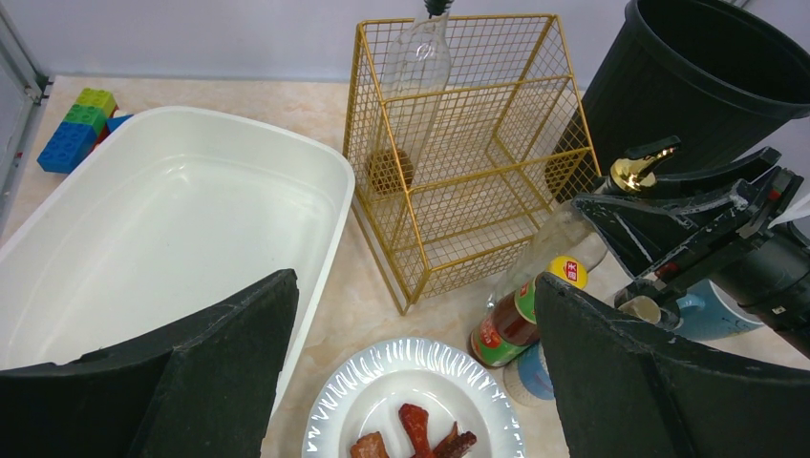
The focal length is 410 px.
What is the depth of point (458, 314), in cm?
50.6
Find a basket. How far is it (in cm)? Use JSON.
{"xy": [451, 214], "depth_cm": 59.3}
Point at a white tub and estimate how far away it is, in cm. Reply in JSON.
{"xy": [201, 204], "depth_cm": 51.3}
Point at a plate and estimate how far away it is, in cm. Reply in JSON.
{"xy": [409, 369], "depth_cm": 42.4}
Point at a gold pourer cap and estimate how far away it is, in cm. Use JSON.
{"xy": [631, 171], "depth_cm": 30.4}
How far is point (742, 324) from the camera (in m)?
0.47
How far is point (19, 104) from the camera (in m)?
0.57
